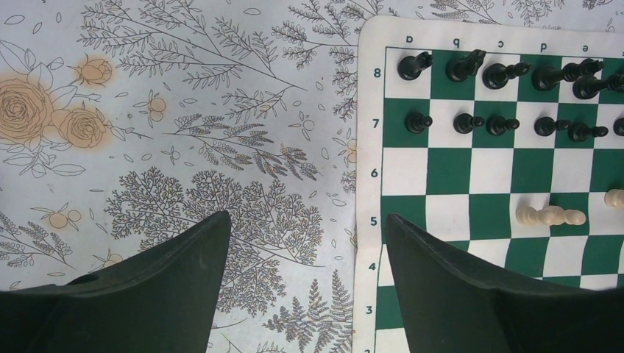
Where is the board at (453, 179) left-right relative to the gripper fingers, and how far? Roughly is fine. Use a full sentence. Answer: The left-right offset of the board at (453, 179) with respect to the end effector is 11 cm right.
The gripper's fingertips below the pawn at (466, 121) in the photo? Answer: Yes.
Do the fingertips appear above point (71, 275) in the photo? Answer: Yes.
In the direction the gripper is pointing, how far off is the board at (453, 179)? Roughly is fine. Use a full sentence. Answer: The forward offset of the board at (453, 179) from the gripper's fingertips along the gripper's pointing direction is 8 cm.
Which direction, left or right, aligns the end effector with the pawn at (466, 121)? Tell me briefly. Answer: Measured against the claw, the pawn at (466, 121) lies right.
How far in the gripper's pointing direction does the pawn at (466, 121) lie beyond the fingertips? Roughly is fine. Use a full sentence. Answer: The forward distance from the fingertips along the gripper's axis to the pawn at (466, 121) is 11 cm.
